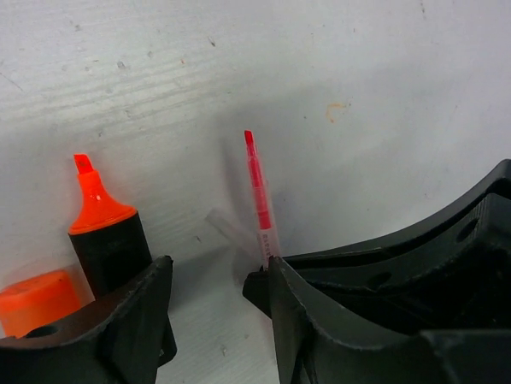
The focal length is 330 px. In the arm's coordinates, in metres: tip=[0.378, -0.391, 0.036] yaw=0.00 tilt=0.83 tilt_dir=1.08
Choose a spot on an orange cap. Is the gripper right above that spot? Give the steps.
Orange cap: at (37, 301)
Spot straight below the gripper: (206, 251)
Offset right in the picture ≈ -0.073 m
Offset up in the picture ≈ -0.008 m
Picture right, in the arm's axes = (cos(yaw), sin(yaw)) = (cos(0.00), sin(0.00)) = (1.000, 0.000)
Picture up, in the arm's axes = (-sin(yaw), cos(yaw)) = (0.000, 1.000)
Move = offset right × picture right + offset up × picture up = -0.073 × (1.000, 0.000) + (-0.008) × (0.000, 1.000) = (-0.073, -0.008) m
New position = tip + move = (0.378, -0.391) + (-0.073, -0.008) = (0.305, -0.399) m
Length of the move = √((-0.073)² + (-0.008)²) = 0.073 m
Lined up (within 0.02 m)? 0.073 ≥ 0.02, so no
